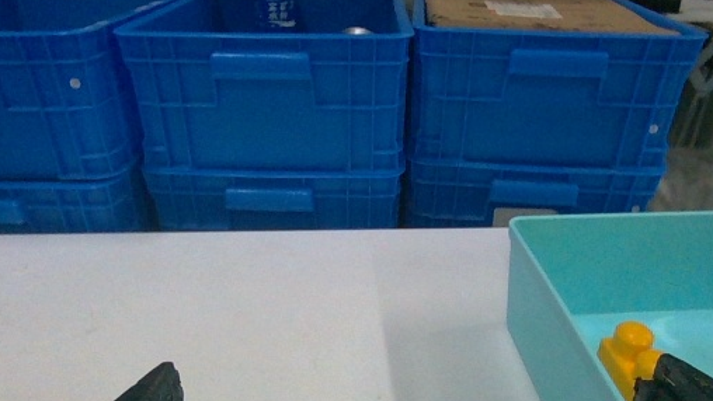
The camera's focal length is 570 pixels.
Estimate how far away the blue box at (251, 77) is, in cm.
61.2
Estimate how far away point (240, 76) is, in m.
0.590
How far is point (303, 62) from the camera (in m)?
0.583
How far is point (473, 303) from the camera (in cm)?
53.6
